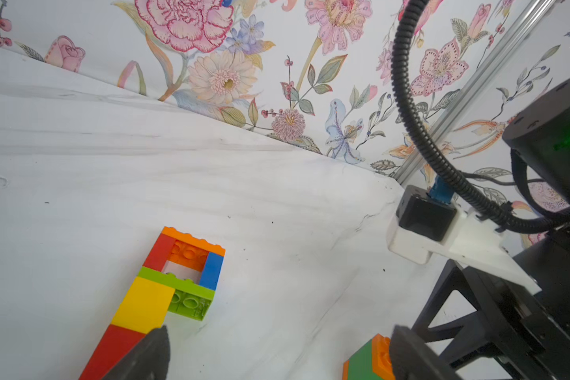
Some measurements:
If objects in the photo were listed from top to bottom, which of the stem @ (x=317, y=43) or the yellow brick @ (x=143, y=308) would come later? the yellow brick
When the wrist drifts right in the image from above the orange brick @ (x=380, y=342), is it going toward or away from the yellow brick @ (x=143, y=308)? away from
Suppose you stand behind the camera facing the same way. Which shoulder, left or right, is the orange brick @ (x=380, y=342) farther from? left
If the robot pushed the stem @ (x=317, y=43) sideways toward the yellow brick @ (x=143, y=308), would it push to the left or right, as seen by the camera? left
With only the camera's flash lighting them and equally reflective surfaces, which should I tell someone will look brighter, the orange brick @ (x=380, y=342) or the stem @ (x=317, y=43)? the orange brick
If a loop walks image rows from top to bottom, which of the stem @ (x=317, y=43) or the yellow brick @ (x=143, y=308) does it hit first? the stem
